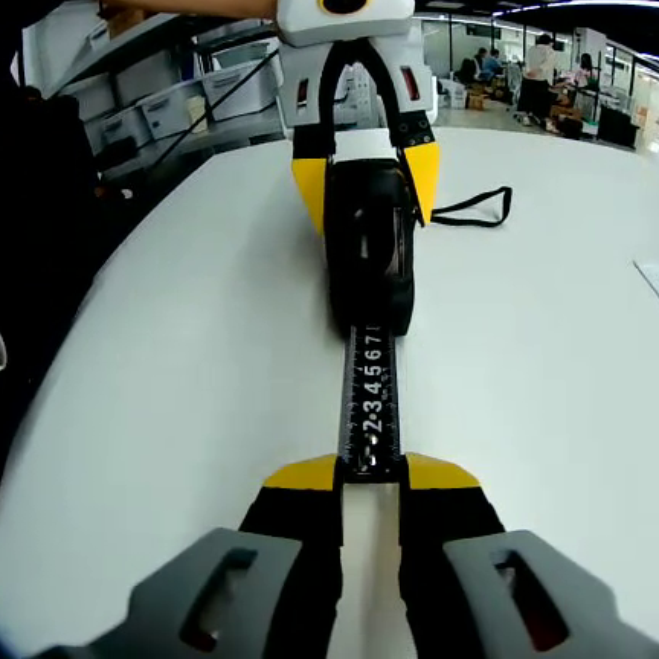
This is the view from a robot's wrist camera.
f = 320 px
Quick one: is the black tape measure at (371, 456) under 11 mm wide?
no
